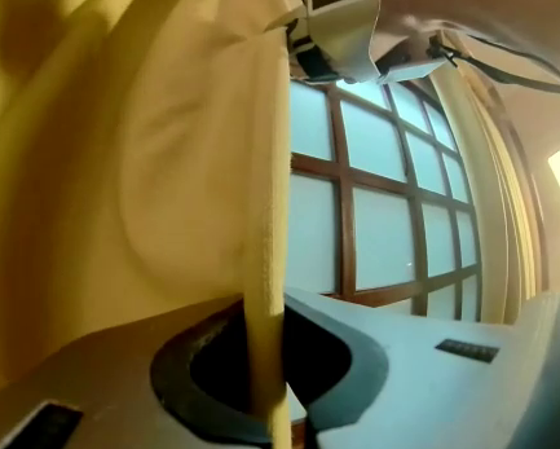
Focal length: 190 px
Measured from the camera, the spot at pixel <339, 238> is 378 millimeters away.
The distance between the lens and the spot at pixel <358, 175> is 428 millimeters.
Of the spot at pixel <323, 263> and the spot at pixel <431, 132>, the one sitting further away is the spot at pixel <431, 132>.
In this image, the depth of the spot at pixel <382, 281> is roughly 411 millimeters.
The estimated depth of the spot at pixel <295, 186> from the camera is 357 millimeters.
